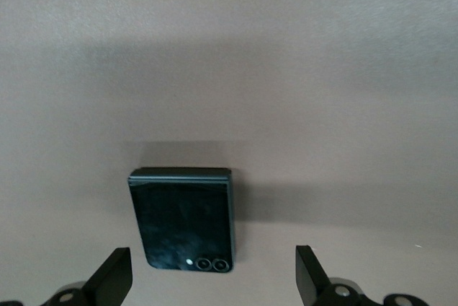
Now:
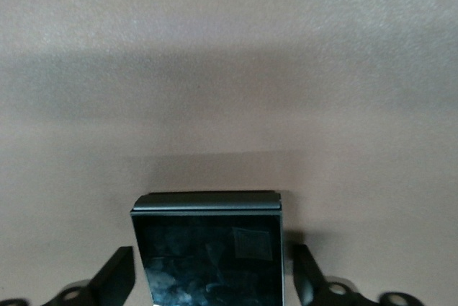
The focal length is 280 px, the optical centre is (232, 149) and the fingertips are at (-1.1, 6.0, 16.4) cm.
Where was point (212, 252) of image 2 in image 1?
[183, 208]
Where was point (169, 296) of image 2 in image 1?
[154, 239]
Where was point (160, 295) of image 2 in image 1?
[148, 239]
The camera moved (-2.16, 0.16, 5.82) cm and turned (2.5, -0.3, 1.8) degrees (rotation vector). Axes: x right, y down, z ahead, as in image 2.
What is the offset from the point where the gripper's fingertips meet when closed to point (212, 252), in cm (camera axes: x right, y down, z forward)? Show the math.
Match in image 1: (183, 208)
Lens distortion: small
Without the rotation = (183, 208) rotated by (-2.5, 0.3, -1.8) degrees = (186, 222)
Shift in y = 222 - 252 = -30 px
Pixels from centre = 222 - 149 = 73 px
Depth = (focal length · move down - pixels from centre · move ahead) / shift = (280 · 0.16 - 73 · 5.82) / (-30) = (44.8 - 424.86) / (-30) = -380.06 / (-30) = 12.7 cm
Right of the camera = (x - centre x) · depth / focal length = (212 - 232) · 12.7 / 280 = -0.9 cm
Down from the camera = (y - centre y) · depth / focal length = (252 - 149) · 12.7 / 280 = 4.7 cm
Offset = (right, down, depth) - fingertips = (-0.9, 4.7, 12.7) - (-1.1, 6.0, 16.4) = (0.2, -1.3, -3.7) cm
Would closing now pinch that exact spot? maybe
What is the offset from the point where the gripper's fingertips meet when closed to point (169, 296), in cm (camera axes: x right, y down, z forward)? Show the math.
Match in image 1: (154, 239)
Lens distortion: small
Without the rotation = (154, 239) rotated by (-2.5, 0.3, -1.8) degrees = (157, 255)
Shift in y = 255 - 296 = -41 px
Pixels from centre = 255 - 149 = 106 px
Depth = (focal length · move down - pixels from centre · move ahead) / shift = (280 · 0.16 - 106 · 5.82) / (-41) = (44.8 - 616.92) / (-41) = -572.12 / (-41) = 14.0 cm
Right of the camera = (x - centre x) · depth / focal length = (169 - 232) · 14.0 / 280 = -3.1 cm
Down from the camera = (y - centre y) · depth / focal length = (296 - 149) · 14.0 / 280 = 7.3 cm
Offset = (right, down, depth) - fingertips = (-3.1, 7.3, 14.0) - (-1.1, 6.0, 16.4) = (-2.0, 1.3, -2.4) cm
Would closing now pinch that exact spot? maybe
